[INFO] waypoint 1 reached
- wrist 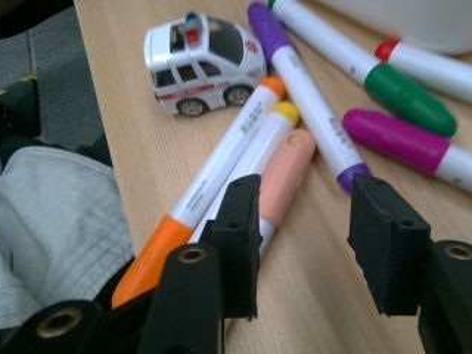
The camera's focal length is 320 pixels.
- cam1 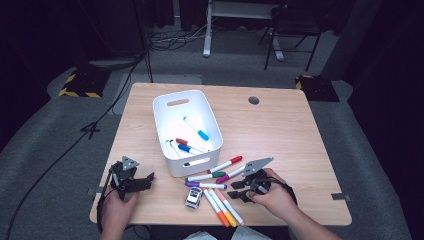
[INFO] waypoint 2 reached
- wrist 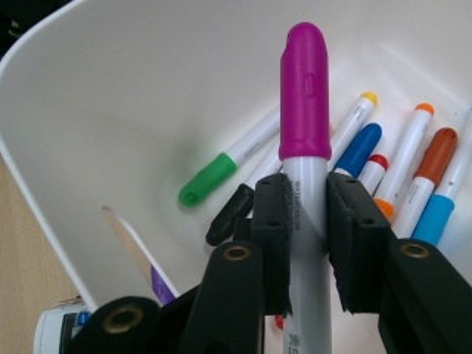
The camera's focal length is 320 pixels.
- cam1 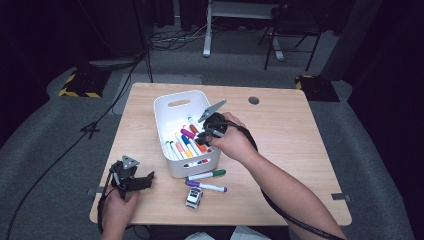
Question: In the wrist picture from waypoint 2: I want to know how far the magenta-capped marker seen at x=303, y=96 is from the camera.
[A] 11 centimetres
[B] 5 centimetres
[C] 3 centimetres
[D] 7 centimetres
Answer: A

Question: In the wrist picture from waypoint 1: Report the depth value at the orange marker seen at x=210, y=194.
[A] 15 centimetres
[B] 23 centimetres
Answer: A

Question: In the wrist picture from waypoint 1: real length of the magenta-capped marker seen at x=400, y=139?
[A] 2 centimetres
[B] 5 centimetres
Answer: B

